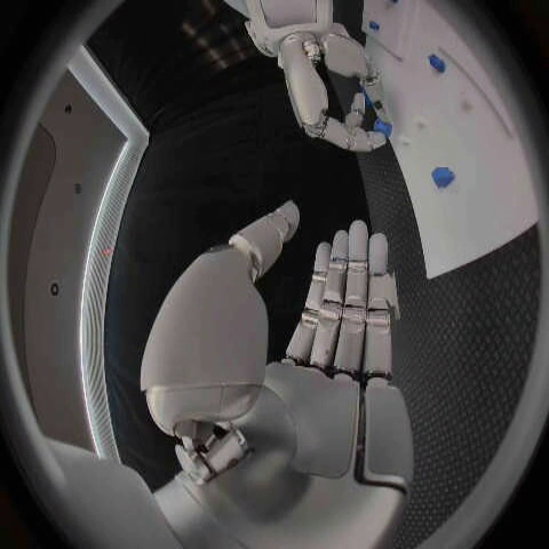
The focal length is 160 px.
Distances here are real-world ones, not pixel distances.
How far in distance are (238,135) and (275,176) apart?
0.464 meters

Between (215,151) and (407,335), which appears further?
(215,151)

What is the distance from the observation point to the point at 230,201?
771 mm

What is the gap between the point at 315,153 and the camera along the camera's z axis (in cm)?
67.7

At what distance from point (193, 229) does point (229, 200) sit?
24.6 centimetres

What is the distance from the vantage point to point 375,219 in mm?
274

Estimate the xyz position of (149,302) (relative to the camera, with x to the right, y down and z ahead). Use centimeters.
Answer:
(-81.5, 14.0, 79.2)

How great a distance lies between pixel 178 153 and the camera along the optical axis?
1007 millimetres

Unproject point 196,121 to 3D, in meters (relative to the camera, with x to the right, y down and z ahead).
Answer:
(-0.745, -1.134, 1.058)

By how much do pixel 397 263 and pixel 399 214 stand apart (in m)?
0.067

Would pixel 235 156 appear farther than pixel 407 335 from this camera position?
Yes

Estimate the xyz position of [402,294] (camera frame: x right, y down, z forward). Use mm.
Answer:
(207, 26, 209)

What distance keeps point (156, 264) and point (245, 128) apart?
931 mm

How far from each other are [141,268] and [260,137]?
106.7cm

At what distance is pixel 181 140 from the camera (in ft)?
3.441

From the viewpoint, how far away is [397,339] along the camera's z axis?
0.214 m

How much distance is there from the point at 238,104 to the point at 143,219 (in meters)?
1.069

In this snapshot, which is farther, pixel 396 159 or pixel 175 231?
pixel 175 231

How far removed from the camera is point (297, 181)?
674 millimetres

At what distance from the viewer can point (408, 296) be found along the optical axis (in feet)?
0.632

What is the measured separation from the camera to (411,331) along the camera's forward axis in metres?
0.183
